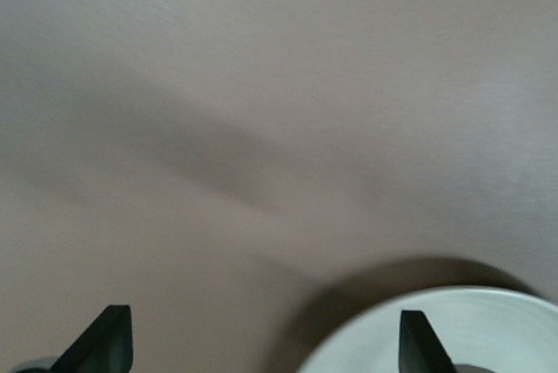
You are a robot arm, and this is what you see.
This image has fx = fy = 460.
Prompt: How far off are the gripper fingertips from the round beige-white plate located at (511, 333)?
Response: about 6.1 in

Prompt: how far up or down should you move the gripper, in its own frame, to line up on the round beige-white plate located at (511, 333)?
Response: down 1.6 in

